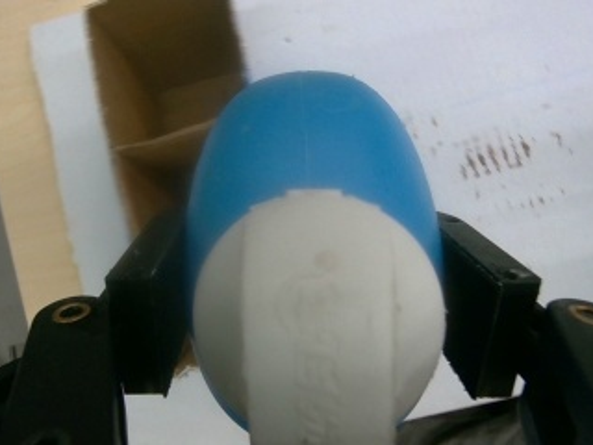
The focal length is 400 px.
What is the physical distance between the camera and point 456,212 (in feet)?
1.39

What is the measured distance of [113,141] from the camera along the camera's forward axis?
26.0 centimetres

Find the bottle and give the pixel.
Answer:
(315, 279)

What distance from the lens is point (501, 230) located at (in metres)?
0.42

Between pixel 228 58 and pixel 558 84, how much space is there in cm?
33.4

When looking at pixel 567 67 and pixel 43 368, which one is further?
pixel 567 67

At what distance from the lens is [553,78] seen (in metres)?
0.43

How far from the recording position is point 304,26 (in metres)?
0.42

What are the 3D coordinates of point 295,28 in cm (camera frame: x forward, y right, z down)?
(42.4, -0.2, -20.4)

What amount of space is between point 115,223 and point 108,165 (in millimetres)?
64

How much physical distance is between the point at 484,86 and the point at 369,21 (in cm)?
13.5

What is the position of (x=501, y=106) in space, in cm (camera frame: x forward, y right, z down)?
(42.6, 20.7, -11.8)

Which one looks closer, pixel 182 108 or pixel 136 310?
pixel 136 310

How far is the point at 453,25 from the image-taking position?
0.43m

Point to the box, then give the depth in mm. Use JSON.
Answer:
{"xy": [158, 102], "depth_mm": 405}

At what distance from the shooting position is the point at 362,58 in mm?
425

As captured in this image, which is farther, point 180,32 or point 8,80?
point 8,80

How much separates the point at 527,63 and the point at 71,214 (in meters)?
0.51

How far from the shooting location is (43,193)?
1.420ft
